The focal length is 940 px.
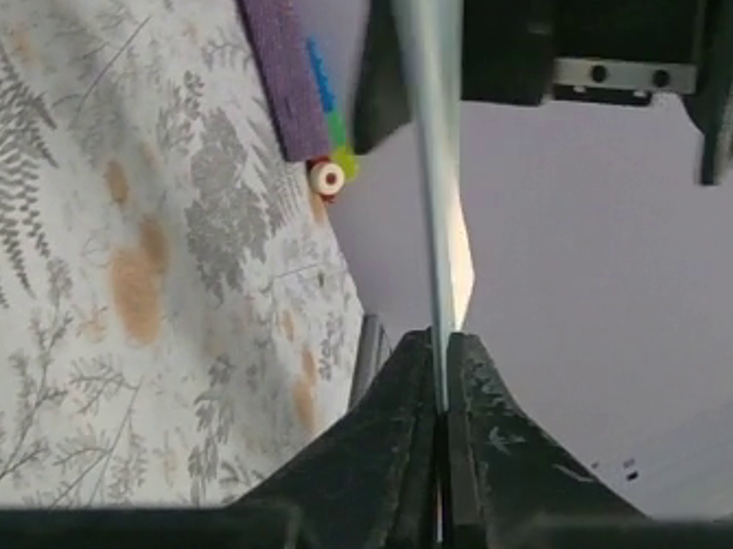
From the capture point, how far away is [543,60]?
294 mm

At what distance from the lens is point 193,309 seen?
0.512 meters

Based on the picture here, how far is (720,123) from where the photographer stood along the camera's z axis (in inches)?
8.37

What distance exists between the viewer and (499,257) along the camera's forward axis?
884mm

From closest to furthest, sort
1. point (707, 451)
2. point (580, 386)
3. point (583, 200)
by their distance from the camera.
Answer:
point (707, 451)
point (583, 200)
point (580, 386)

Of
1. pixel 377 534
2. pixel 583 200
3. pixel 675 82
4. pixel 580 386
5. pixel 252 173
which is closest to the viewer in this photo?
pixel 377 534

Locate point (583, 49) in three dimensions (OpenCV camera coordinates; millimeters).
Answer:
(72, -74, 301)

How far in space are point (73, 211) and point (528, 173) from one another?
511 mm

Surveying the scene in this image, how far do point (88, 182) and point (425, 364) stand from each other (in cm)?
34.0

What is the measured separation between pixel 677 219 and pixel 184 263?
0.511m

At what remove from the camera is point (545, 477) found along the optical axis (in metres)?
0.086

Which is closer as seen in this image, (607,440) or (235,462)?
(235,462)

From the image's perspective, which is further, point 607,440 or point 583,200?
point 607,440

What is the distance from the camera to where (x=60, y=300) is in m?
0.389

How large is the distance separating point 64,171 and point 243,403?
0.186 meters

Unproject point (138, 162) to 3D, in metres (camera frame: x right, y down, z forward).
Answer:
(-0.114, -0.057, 0.488)

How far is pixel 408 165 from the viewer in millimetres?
838

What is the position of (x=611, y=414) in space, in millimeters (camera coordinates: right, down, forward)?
(255, 144, 959)

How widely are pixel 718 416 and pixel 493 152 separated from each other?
0.357 meters

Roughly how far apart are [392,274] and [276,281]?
0.256 meters

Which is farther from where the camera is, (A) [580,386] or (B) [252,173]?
(A) [580,386]

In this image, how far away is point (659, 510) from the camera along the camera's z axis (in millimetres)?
559

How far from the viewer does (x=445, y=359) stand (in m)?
0.126
